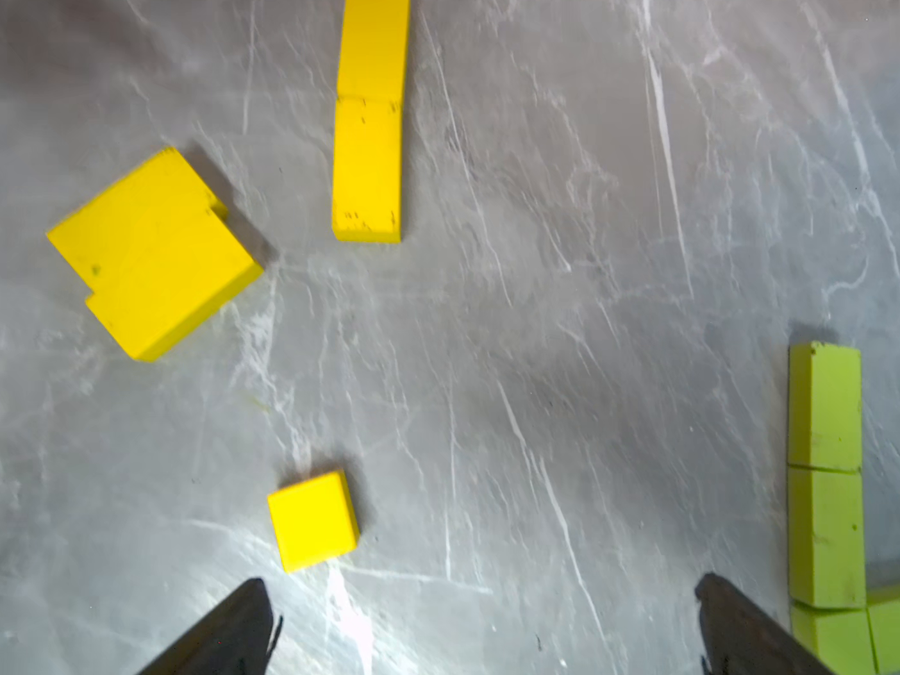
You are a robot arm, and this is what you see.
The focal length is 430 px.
Input: Please report the up or down distance, in the wrist camera image, between the gripper's pointing line and the yellow brick at (99,238).
Output: Up by 4.9 centimetres.
Input: is the small yellow block at (309,508) more right than the gripper fingers
Answer yes or no.
Output: No.
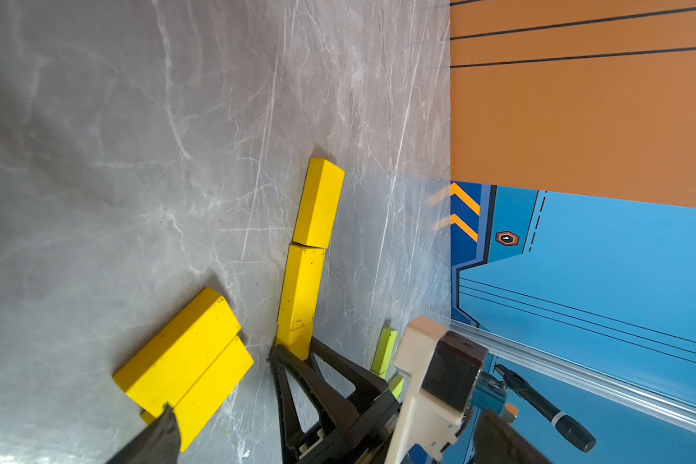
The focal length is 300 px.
Input: Please report the up or down distance, in the wrist camera image, between the gripper's pointing line and the yellow block at (322,187).
Output: Up by 2.9 centimetres.
Input: is the small block at (208,392) more right than the gripper fingers
Answer yes or no.
Output: No.
